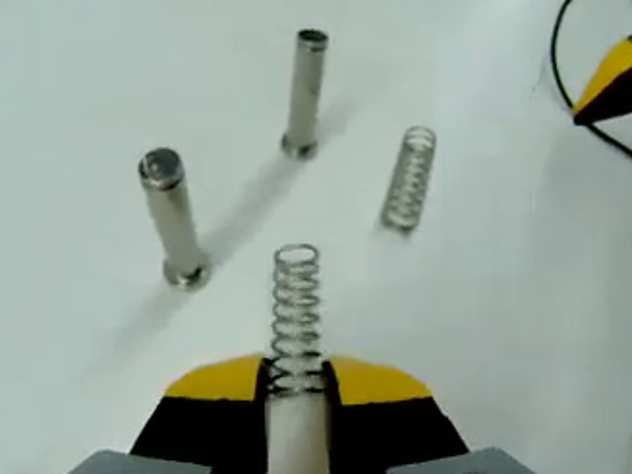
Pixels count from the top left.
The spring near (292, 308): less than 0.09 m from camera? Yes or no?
no
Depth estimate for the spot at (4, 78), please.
17.9 cm
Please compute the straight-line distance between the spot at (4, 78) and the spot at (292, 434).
24.1 cm
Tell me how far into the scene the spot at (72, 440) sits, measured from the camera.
10.2 cm
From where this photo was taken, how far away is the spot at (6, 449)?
9.3 cm
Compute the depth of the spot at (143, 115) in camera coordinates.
17.7 cm
